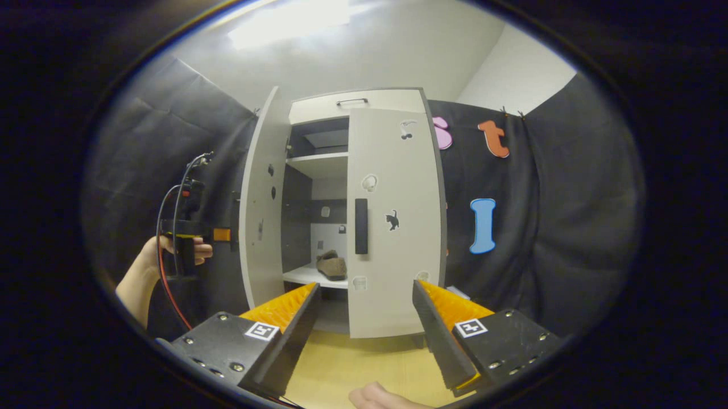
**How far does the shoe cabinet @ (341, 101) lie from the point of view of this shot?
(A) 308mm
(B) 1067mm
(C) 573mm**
(C) 573mm

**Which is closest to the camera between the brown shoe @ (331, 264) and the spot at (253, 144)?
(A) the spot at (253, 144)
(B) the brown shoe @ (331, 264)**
(A) the spot at (253, 144)

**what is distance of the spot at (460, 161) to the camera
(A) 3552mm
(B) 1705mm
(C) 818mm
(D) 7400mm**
(C) 818mm

